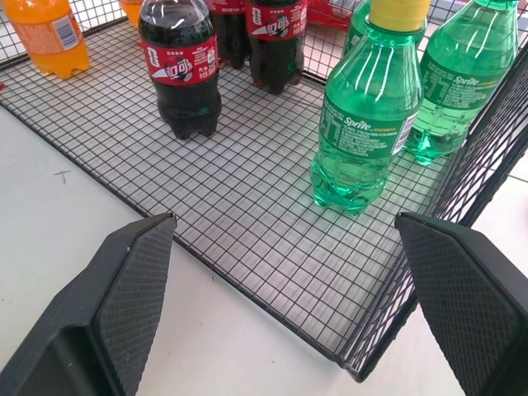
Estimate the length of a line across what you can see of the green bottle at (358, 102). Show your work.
Real size ≈ 6.2 cm
Endpoints: (324, 96), (417, 113)
Size in the image = √((417 - 324)² + (113 - 96)²) = 95 px
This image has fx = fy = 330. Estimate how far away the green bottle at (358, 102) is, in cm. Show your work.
Depth = focal length × real size / size in the image = 330 × 6.2 / 95 = 21.5 cm
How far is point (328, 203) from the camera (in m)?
0.278
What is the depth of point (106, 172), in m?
0.295
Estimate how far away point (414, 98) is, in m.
0.203
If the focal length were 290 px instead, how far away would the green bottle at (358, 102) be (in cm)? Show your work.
Depth = focal length × real size / size in the image = 290 × 6.2 / 95 = 18.9 cm
